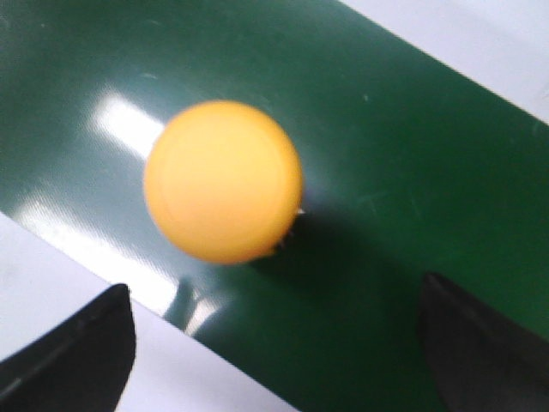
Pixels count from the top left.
Tell me how the hand must move, in its own frame, to be at the yellow button. (in m) Answer: 0.012 m left / 0.045 m up / 0.019 m back
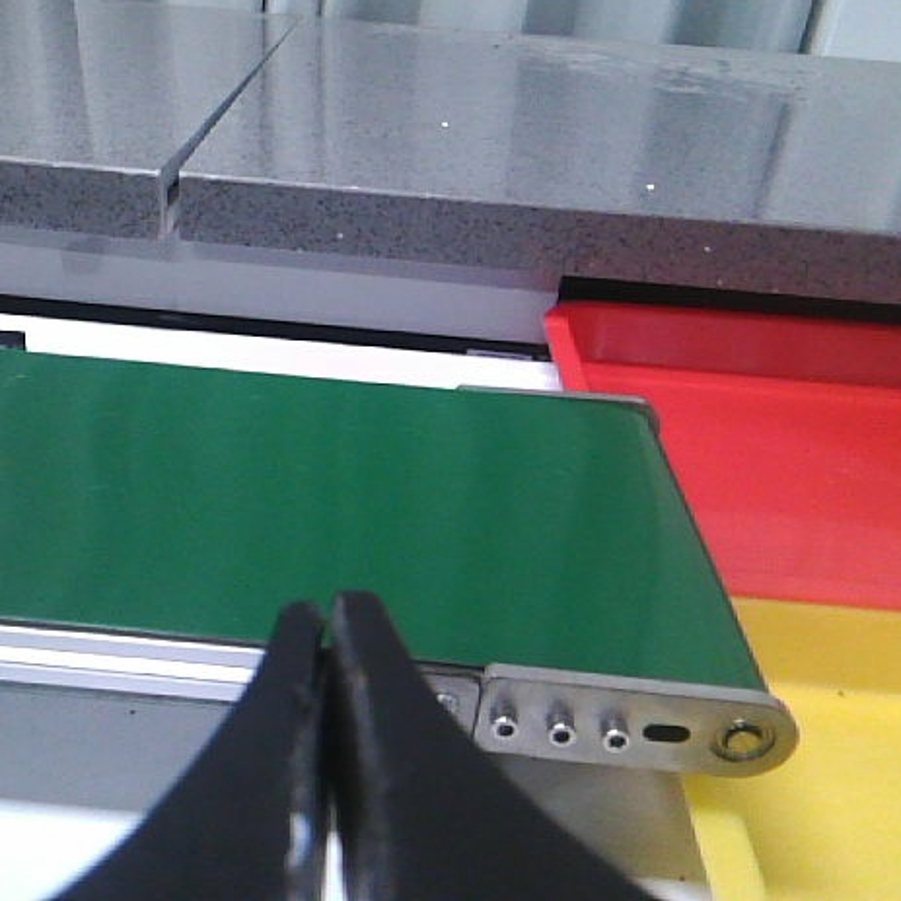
Tell me how the hand must move, in its own frame, to be at the yellow tray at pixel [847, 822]. (in m) Answer: 0.157 m right / 0.151 m down / 0.136 m forward
